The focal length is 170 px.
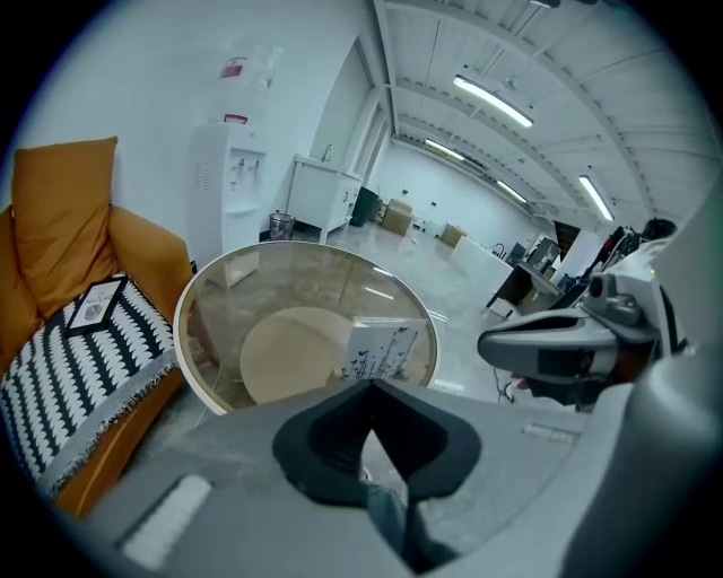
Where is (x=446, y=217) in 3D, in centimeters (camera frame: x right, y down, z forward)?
(238.4, -217.6, 447.0)

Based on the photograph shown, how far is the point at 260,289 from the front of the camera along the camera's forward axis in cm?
51.4

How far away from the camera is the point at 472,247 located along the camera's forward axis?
283.7cm

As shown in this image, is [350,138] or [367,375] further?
[350,138]

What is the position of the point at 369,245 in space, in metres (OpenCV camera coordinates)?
(0.066, -0.616, 2.222)

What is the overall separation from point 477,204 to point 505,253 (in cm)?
183.2

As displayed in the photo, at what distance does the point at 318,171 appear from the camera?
4.339 feet

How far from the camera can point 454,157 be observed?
3.60 meters

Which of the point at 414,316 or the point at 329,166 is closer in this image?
the point at 414,316

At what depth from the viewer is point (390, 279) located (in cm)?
58.8

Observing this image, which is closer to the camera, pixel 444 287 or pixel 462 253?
pixel 444 287

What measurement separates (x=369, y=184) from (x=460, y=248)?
8.957 feet

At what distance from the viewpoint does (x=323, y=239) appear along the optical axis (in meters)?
1.64

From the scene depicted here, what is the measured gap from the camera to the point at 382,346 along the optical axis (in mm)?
184

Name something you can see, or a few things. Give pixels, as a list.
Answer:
- round glass table [214, 296]

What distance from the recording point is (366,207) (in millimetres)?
2582

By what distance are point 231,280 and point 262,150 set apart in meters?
0.72

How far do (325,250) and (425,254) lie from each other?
101.36 inches
